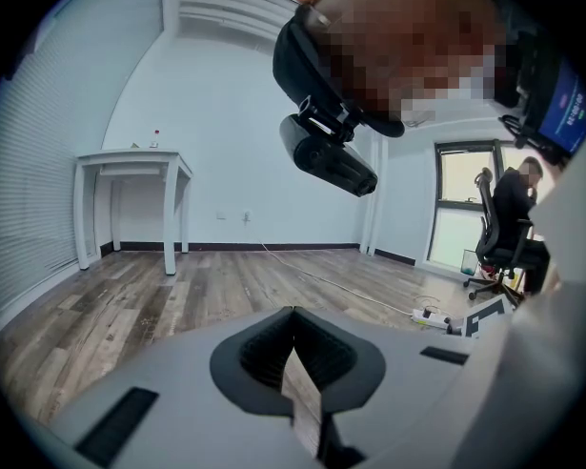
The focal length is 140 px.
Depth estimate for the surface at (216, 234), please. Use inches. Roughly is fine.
53 inches

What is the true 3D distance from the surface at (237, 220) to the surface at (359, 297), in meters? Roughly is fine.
1.27 meters

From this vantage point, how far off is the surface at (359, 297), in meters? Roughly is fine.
0.79 meters

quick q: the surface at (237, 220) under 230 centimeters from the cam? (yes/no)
yes

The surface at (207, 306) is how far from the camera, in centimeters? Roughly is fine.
55 centimeters

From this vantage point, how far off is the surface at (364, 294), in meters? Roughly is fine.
0.84 meters

